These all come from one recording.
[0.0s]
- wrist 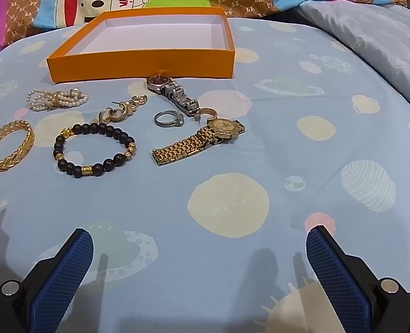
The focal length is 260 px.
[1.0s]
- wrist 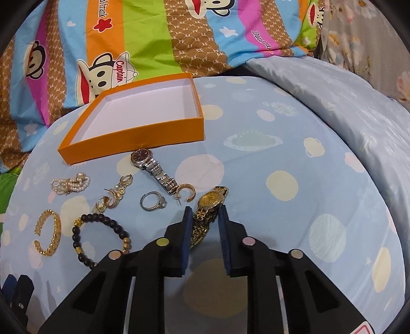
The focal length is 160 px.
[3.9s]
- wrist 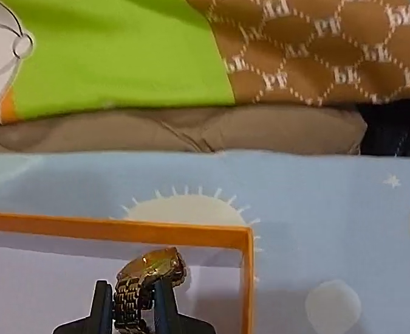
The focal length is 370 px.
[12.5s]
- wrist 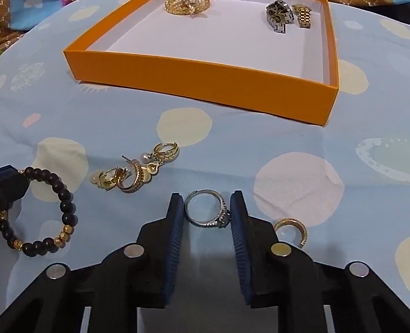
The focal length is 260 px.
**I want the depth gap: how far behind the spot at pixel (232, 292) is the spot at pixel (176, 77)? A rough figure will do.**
By about 0.06 meters.

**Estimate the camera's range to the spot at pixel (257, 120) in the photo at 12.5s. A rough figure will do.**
The camera is 0.16 meters from the spot at pixel (257, 120) in the photo at 12.5s.

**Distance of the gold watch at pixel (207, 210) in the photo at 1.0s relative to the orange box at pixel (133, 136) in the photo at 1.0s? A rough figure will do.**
Best guess: 0.12 meters.

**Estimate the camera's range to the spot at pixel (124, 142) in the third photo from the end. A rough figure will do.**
Its depth is about 0.17 meters.

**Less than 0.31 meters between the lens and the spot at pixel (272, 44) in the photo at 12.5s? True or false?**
True.

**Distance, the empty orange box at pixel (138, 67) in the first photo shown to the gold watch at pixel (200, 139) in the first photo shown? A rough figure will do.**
Just about 0.12 meters.

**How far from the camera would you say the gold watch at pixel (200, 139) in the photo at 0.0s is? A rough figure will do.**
Approximately 0.20 meters.

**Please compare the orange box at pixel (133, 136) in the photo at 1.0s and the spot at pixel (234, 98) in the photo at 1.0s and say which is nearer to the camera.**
Going with the orange box at pixel (133, 136) in the photo at 1.0s.

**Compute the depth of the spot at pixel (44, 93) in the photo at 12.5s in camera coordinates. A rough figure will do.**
0.21 meters, roughly.

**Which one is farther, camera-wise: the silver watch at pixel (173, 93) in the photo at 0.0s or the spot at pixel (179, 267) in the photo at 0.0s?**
Farther: the silver watch at pixel (173, 93) in the photo at 0.0s

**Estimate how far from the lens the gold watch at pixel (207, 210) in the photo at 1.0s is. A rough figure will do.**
About 0.12 meters from the camera.

